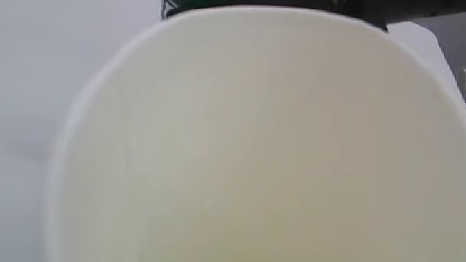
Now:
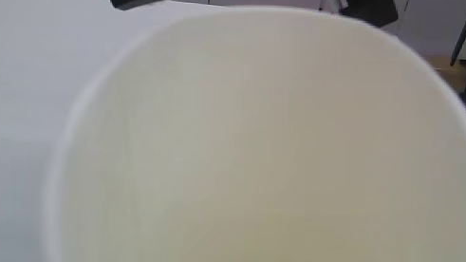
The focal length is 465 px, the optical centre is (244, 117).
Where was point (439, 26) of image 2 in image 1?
out of view
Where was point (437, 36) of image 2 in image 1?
out of view
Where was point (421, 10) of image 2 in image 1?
out of view
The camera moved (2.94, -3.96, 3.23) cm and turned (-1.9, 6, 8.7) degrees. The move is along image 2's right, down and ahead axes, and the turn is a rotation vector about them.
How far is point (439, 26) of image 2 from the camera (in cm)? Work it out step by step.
Same point in image 1: out of view, so can't triangulate
Estimated depth ≈ 177.9 cm
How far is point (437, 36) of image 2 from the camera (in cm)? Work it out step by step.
Same point in image 1: out of view, so can't triangulate
Estimated depth ≈ 180.7 cm
